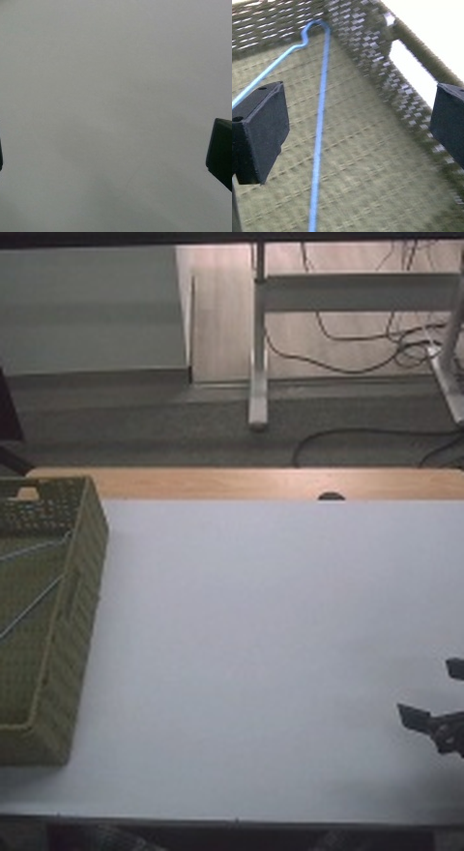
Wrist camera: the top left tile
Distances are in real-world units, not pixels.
From the point at (138,214) to the point at (81,149) it is 3 inches.
Of the pair the point at (183,40) and the point at (46,213), the one farther out is the point at (183,40).
The distance between the camera and the point at (224,215) comes out to 7 inches.
The picture puts the point at (138,214) at a depth of 7 inches.
The picture puts the point at (81,149) at a depth of 8 inches.
Looking through the camera, the point at (158,193) is about 7 inches away.
The camera depth at the point at (194,189) is 7 inches.
